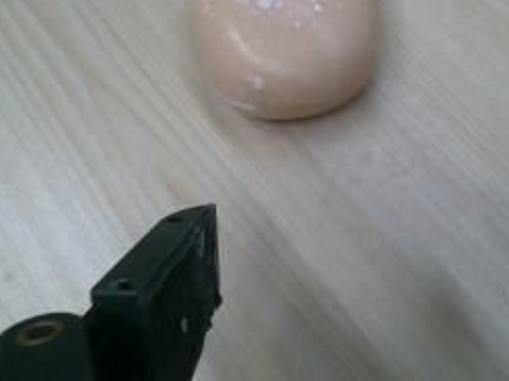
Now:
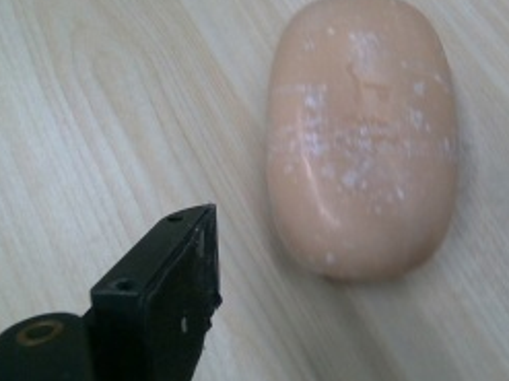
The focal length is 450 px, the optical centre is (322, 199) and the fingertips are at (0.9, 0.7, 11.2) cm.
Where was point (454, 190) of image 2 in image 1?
[376, 15]
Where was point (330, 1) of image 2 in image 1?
out of view
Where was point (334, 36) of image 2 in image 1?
out of view
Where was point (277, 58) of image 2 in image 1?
out of view
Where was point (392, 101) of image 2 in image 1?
out of view
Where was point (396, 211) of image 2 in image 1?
[315, 22]
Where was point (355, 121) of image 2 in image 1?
out of view
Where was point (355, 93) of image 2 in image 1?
out of view
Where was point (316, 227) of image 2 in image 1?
[238, 51]
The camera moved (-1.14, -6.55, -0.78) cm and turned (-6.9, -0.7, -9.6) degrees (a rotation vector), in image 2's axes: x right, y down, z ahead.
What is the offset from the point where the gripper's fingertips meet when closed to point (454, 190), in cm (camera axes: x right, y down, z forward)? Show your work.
In image 1: (376, 15)
Lens distortion: small
Corrected for the turn = (376, 15) rotated by (6.9, 0.7, 9.6) degrees = (421, -39)
Parallax in y = -39 − 190 = -229 px
Pixels from centre = -39 − 199 = -238 px
Depth = (focal length × move down − pixels from centre × move ahead) ÷ parallax = (450 × (-6.55) − (-238) × (-0.78)) ÷ (-229) = (-2947.5 − 185.64) ÷ (-229) = -3133.14 ÷ (-229) = 13.7 cm
Right of the camera = (x − centre x) × depth ÷ focal length = (454 − 322) × 13.7 ÷ 450 = 4.0 cm
Down from the camera = (y − centre y) × depth ÷ focal length = (190 − 199) × 13.7 ÷ 450 = -0.3 cm
From the fingertips = (right, down, depth) − fingertips = (4.0, -0.3, 13.7) − (0.9, 0.7, 11.2) = (3.1, -1.0, 2.5) cm
Between the fingers? no
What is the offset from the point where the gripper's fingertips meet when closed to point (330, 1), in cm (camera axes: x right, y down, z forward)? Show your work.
In image 1: out of view, so can't triangulate
Estimated depth ≈ 14.2 cm
Right of the camera = (x − centre x) × depth ÷ focal length = (330 − 322) × 14.2 ÷ 450 = 0.3 cm
Down from the camera = (y − centre y) × depth ÷ focal length = (1 − 199) × 14.2 ÷ 450 = -6.2 cm
From the fingertips = (right, down, depth) − fingertips = (0.3, -6.2, 14.2) − (0.9, 0.7, 11.2) = (-0.6, -6.9, 3.0) cm
Between the fingers? no
